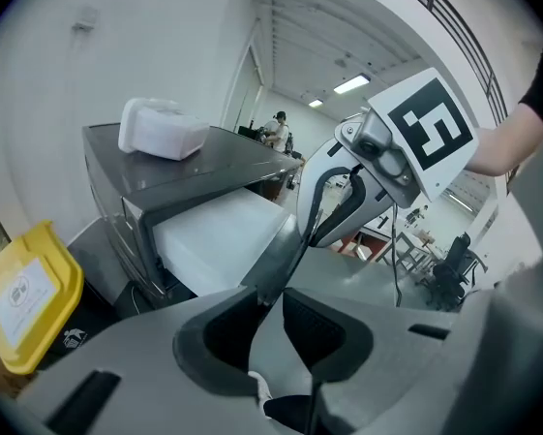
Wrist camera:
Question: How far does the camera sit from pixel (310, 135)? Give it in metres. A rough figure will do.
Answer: ~4.75 m

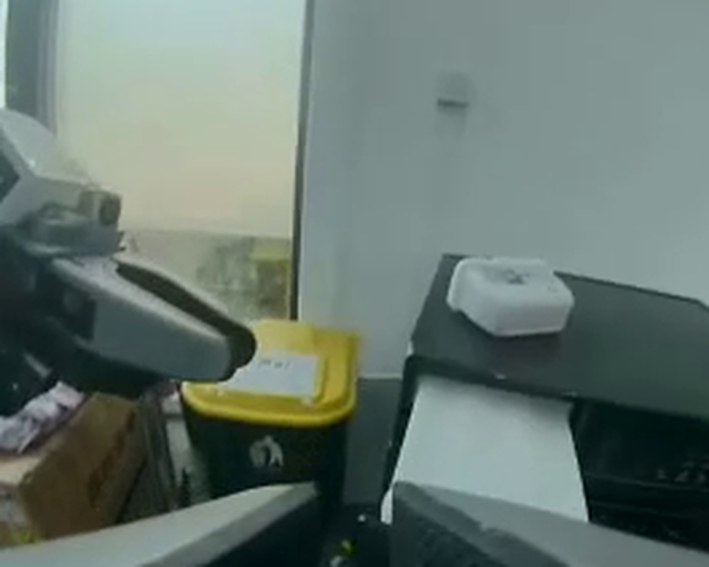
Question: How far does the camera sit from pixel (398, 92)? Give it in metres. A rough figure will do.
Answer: ~0.96 m

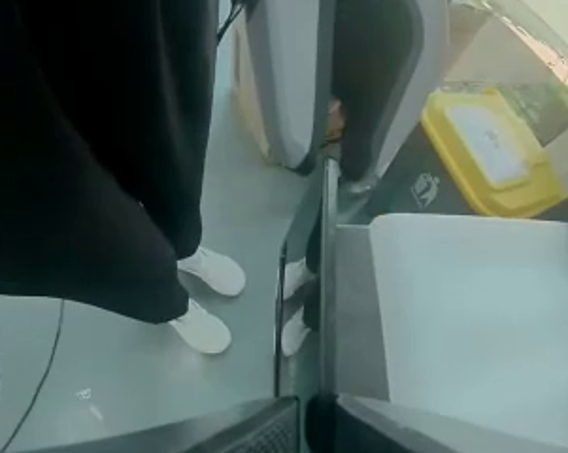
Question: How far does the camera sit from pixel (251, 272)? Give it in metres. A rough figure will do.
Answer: ~0.93 m

